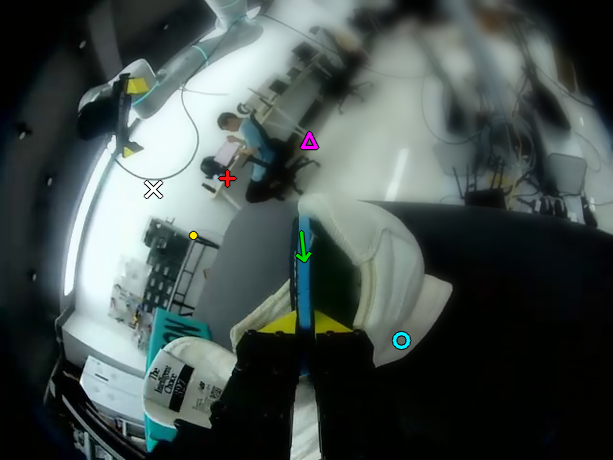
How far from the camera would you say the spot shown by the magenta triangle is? 2.75 metres.
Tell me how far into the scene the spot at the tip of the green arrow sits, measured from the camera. 0.11 metres.
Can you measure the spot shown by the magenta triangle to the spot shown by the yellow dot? 2.10 metres.
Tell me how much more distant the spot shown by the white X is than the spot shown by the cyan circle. 2.08 metres.
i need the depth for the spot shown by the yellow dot 2.34 metres.
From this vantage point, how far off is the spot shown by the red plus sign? 2.34 metres.
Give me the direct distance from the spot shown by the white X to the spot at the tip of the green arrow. 3.08 metres.
